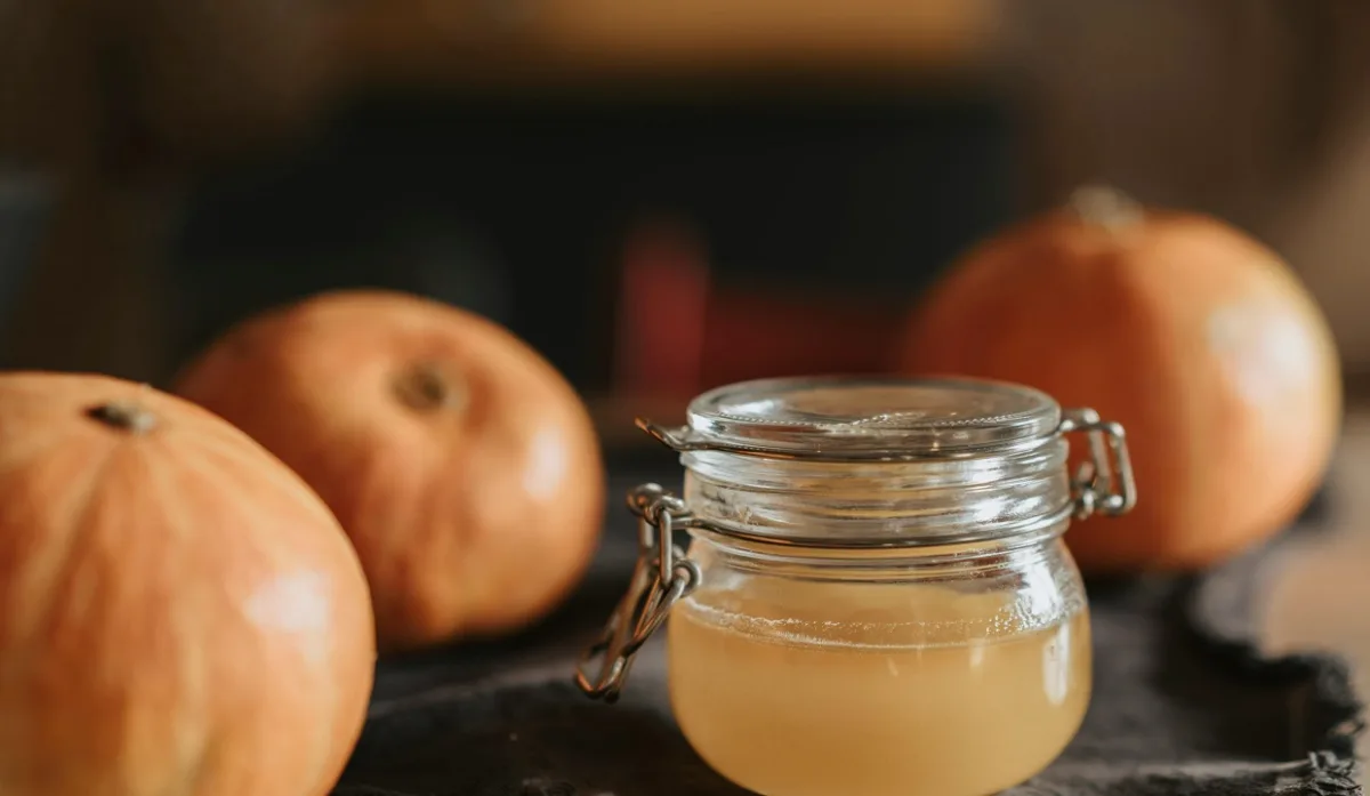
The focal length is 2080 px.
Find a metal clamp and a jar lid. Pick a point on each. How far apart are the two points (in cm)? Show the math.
Metal clamp: pixel (642, 594), depth ≈ 46.3 cm
Jar lid: pixel (865, 418), depth ≈ 42.1 cm
Offset across the image ≈ 6.1 cm
Depth offset = 46.3 − 42.1 = 4.2 cm
Total distance = √(offset across the image² + depth offset²) = √(6.1² + 4.2²) = 7.4 cm
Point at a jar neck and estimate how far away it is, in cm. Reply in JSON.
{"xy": [884, 499], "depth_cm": 41.6}
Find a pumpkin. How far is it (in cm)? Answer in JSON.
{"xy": [1153, 364], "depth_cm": 57.3}
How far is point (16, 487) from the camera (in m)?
0.374
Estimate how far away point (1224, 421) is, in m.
0.576
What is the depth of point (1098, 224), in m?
0.620
